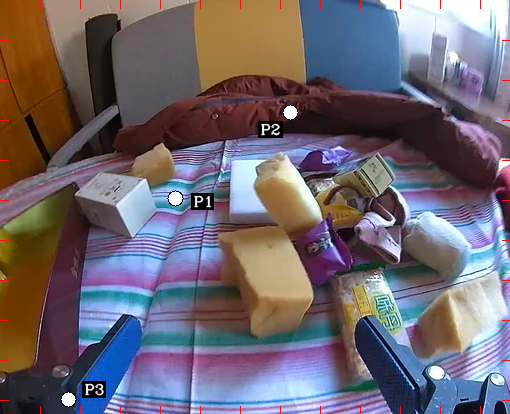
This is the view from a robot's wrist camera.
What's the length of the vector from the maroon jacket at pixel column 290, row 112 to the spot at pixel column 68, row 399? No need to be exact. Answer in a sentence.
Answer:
The direct distance between the maroon jacket at pixel column 290, row 112 and the spot at pixel column 68, row 399 works out to 0.44 m.
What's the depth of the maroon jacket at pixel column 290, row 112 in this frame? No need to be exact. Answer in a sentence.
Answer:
The estimated depth of the maroon jacket at pixel column 290, row 112 from the camera is 0.41 m.
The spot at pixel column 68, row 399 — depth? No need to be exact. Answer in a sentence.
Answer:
Seen from the camera, the spot at pixel column 68, row 399 lies at a depth of 0.04 m.
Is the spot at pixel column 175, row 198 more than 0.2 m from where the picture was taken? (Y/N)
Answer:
Y.
